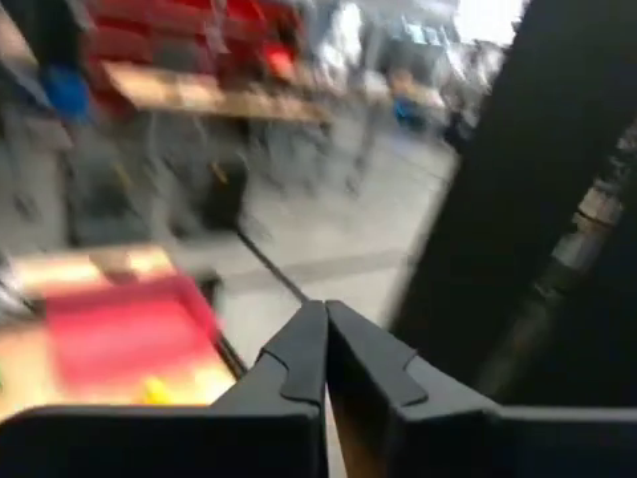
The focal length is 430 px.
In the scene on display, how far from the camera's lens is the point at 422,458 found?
0.163ft

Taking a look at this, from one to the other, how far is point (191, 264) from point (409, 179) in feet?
11.353

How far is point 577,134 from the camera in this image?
1.116 metres

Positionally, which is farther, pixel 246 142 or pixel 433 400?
pixel 246 142

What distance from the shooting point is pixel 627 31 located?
100.3cm

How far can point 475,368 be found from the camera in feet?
4.835

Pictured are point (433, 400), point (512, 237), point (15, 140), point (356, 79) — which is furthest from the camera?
point (356, 79)

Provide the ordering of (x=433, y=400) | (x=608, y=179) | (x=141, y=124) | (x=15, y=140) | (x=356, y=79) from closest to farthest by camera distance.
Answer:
(x=433, y=400) → (x=608, y=179) → (x=15, y=140) → (x=141, y=124) → (x=356, y=79)

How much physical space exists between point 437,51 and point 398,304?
391.7 cm

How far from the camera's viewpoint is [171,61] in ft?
11.184

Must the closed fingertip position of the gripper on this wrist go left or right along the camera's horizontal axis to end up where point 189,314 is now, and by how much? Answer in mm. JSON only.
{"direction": "left", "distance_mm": 249}

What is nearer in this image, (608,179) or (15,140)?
(608,179)

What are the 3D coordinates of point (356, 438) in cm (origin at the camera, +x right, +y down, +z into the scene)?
(0.6, 3.4, 7.4)

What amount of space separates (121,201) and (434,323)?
186.7 cm

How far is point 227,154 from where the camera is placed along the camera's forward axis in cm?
272.0

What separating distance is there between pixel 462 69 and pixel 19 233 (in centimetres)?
470.9

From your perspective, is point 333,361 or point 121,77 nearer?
point 333,361

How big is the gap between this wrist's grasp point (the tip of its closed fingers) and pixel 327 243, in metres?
3.072

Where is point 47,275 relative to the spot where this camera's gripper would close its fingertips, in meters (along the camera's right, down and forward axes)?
(-0.519, 0.051, 0.663)

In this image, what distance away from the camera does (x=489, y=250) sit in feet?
4.602

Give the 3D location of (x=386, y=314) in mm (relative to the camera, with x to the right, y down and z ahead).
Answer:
(397, 444, 2581)

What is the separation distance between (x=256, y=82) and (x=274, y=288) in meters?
1.837

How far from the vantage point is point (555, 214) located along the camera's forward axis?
3.945ft

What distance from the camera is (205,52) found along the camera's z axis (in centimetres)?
346.3

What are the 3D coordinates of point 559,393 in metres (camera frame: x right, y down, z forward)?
(0.708, 0.457, 1.322)

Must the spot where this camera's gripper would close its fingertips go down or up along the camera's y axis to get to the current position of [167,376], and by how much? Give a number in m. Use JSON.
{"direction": "down", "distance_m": 0.200}

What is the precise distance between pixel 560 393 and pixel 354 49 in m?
3.137
